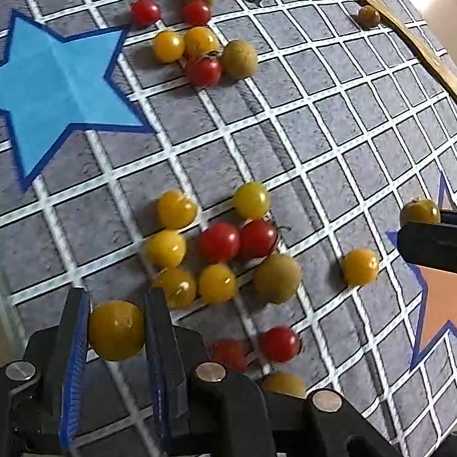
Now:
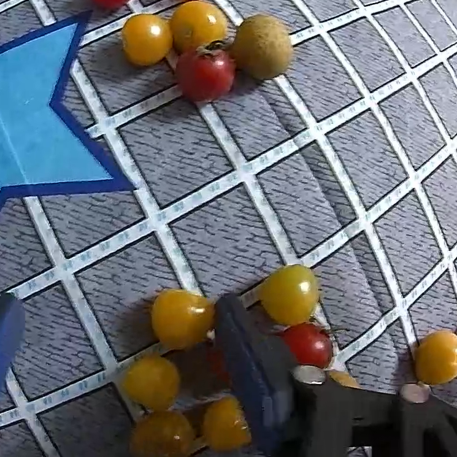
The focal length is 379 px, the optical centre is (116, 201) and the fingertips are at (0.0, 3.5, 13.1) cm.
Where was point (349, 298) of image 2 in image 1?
[291, 216]
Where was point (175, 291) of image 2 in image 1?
[180, 194]
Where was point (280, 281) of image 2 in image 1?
[246, 192]
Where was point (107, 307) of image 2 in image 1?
[136, 201]
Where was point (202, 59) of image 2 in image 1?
[203, 61]
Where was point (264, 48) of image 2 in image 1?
[240, 59]
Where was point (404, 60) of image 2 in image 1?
[336, 78]
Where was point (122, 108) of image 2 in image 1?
[150, 86]
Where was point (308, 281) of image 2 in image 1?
[264, 193]
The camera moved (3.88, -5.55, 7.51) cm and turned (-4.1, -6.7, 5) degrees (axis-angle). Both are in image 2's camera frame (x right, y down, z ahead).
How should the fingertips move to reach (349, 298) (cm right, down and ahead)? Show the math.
In image 1: (291, 216)
Lens distortion: too large to triangulate
Estimated depth ~ 12.8 cm
Right of the camera ~ 9.4 cm
Down from the camera ~ 3.9 cm
From the fingertips = (right, down, depth) - fingertips = (9.4, 3.9, 12.8) - (0.0, 3.5, 13.1) = (9.4, 0.4, -0.3) cm
Would the fingertips close on that exact spot? no
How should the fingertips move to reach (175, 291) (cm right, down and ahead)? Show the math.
In image 1: (180, 194)
Lens distortion: small
Without the rotation = (180, 194) rotated by (4.1, 6.7, -5) degrees = (225, 159)
Shift in y = 159 - 291 = -132 px
Pixels from centre = 159 - 201 = -42 px
Depth = (focal length * move down - pixels from centre * move ahead) / shift = (379 * (-5.55) - (-42) * 7.51) / (-132) = (-2103.45 - (-315.42)) / (-132) = -1788.03 / (-132) = 13.5 cm
Right of the camera = (x - centre x) * depth / focal length = (175 - 116) * 13.5 / 379 = 2.1 cm
Down from the camera = (y - centre y) * depth / focal length = (291 - 201) * 13.5 / 379 = 3.2 cm
From the fingertips = (right, down, depth) - fingertips = (2.1, 3.2, 13.5) - (0.0, 3.5, 13.1) = (2.1, -0.3, 0.4) cm
Would the fingertips close on that exact spot? maybe
